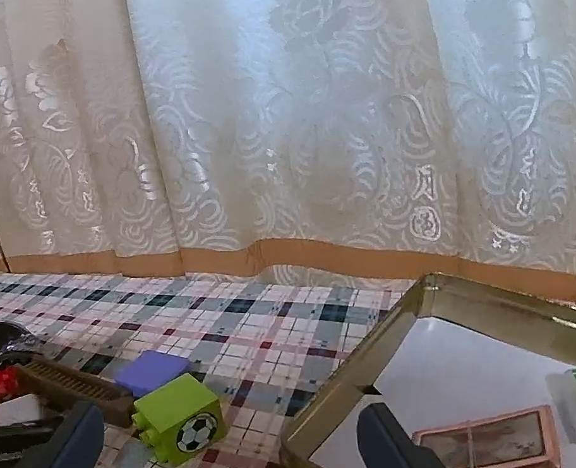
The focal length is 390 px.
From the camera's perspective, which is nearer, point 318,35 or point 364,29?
point 364,29

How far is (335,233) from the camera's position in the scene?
14.84 inches

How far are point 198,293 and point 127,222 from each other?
11.6 cm

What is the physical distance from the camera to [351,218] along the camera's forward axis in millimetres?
364

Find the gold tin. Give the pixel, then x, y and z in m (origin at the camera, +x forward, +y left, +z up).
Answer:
(351, 393), at (0.201, -0.037, -0.087)

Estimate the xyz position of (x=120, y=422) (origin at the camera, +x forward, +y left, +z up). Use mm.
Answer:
(198, 100, -112)

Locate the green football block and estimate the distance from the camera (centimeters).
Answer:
(180, 418), 17.5 centimeters

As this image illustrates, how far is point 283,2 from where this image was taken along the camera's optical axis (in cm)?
31.7

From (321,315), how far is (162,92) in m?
0.243

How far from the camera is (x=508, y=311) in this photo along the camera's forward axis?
25.2 centimetres

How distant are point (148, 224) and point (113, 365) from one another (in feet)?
0.572

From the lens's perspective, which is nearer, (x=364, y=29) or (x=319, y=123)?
(x=364, y=29)

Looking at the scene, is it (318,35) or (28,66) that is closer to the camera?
(318,35)

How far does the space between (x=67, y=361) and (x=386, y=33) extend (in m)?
0.372

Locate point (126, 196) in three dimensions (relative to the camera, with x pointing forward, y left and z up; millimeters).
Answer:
(389, 170, 44)

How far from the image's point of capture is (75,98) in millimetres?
360

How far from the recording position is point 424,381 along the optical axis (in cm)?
22.5

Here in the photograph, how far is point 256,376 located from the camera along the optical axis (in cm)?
25.1

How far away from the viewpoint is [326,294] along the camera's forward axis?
357 millimetres

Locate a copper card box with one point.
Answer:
(490, 453)
